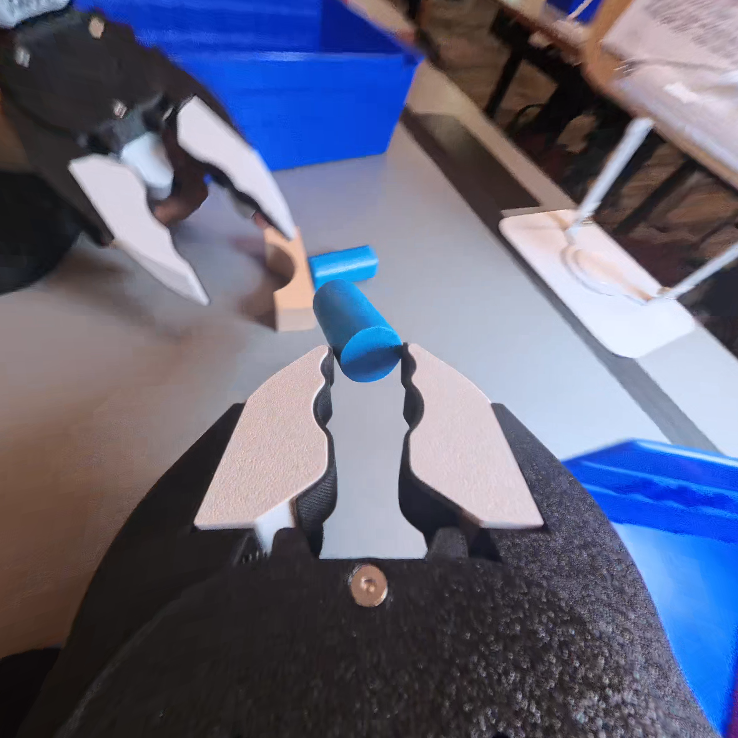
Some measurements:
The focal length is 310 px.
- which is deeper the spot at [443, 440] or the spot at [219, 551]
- The spot at [443, 440]
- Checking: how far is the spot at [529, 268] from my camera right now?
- About 36.7 cm
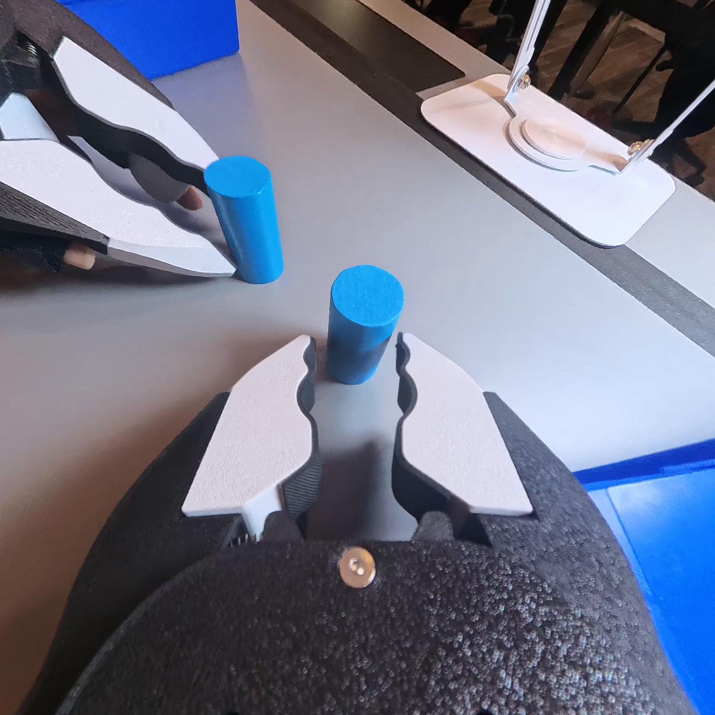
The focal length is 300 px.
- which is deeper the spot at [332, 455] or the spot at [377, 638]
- The spot at [332, 455]
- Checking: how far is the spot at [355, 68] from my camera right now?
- About 31.4 cm
